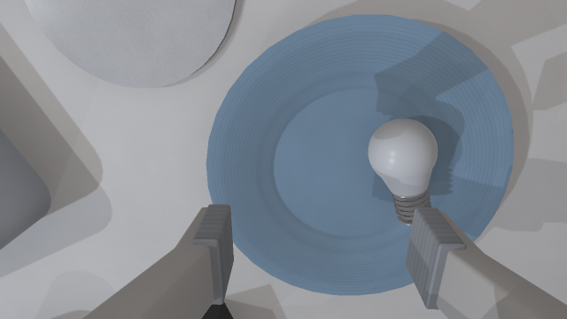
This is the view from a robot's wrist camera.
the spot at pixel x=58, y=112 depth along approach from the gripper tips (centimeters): 7.3
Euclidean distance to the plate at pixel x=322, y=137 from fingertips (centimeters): 7.0
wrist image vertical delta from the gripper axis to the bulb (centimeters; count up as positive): 0.9
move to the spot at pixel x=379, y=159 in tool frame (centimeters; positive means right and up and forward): 2.9, 0.8, 4.5
